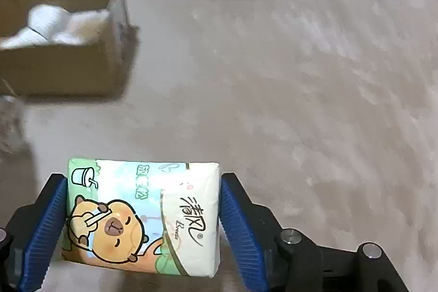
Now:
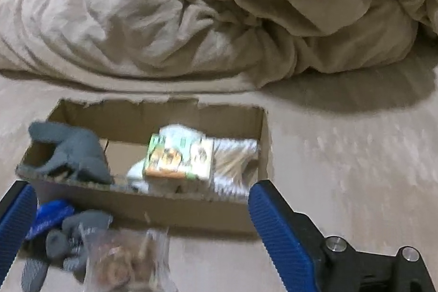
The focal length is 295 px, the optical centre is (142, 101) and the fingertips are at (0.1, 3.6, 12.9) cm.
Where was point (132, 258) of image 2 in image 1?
out of view
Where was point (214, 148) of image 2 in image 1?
[71, 20]
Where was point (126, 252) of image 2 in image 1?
out of view
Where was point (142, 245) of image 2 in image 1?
out of view
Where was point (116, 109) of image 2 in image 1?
out of view
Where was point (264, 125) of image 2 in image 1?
out of view
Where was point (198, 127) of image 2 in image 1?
[61, 5]
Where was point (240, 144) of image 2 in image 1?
[97, 14]
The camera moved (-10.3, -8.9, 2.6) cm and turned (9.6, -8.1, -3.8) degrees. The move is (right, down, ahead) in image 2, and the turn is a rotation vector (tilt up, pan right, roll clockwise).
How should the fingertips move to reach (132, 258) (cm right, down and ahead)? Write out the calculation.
In image 1: out of view, so can't triangulate
Estimated depth ≈ 22.7 cm
Right of the camera ≈ -0.9 cm
Down from the camera ≈ 13.4 cm
From the fingertips = (right, down, depth) − fingertips = (-0.9, 13.4, 22.7) − (0.1, 3.6, 12.9) = (-1.0, 9.8, 9.8) cm
If I closed now, would that point be between the fingertips? no
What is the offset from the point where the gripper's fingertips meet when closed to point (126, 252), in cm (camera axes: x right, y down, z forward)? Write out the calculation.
In image 1: out of view, so can't triangulate
Estimated depth ≈ 22.7 cm
Right of the camera ≈ -1.4 cm
Down from the camera ≈ 12.8 cm
From the fingertips = (right, down, depth) − fingertips = (-1.4, 12.8, 22.7) − (0.1, 3.6, 12.9) = (-1.5, 9.2, 9.8) cm
If I closed now, would that point be between the fingertips? no
